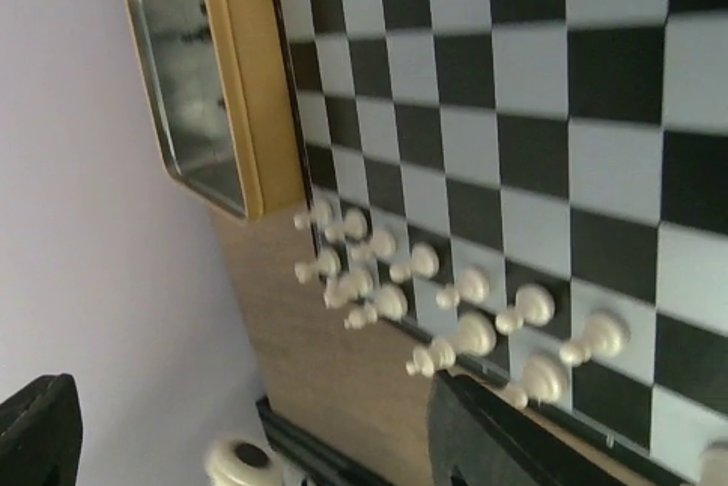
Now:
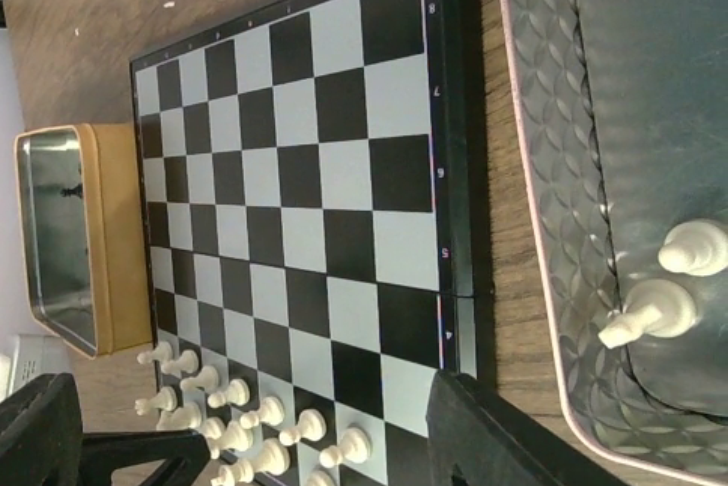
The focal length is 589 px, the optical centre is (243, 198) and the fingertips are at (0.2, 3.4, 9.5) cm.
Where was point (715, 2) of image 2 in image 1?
out of view
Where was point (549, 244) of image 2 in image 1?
out of view
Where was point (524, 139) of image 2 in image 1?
out of view
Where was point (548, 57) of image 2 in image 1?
out of view
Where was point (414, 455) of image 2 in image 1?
[705, 354]
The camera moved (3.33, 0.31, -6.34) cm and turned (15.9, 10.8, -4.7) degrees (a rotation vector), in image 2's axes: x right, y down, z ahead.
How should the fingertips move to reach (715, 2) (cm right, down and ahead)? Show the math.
Match in image 1: out of view, so can't triangulate
Depth ≈ 16.5 cm
Right of the camera ≈ 13.4 cm
Down from the camera ≈ -5.6 cm
From the fingertips = (right, down, depth) − fingertips = (13.4, -5.6, 16.5) − (0.2, 3.4, 9.5) = (13.2, -9.0, 7.0) cm
Between the fingers? no
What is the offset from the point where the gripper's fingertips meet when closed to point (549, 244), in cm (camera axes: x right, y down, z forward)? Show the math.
Match in image 1: out of view, so can't triangulate
Depth ≈ 16.8 cm
Right of the camera = (x − centre x) × depth / focal length = (549 − 243) × 16.8 / 589 = 8.7 cm
Down from the camera = (y − centre y) × depth / focal length = (244 − 198) × 16.8 / 589 = 1.3 cm
From the fingertips = (right, down, depth) − fingertips = (8.7, 1.3, 16.8) − (0.2, 3.4, 9.5) = (8.5, -2.1, 7.3) cm
Between the fingers? no
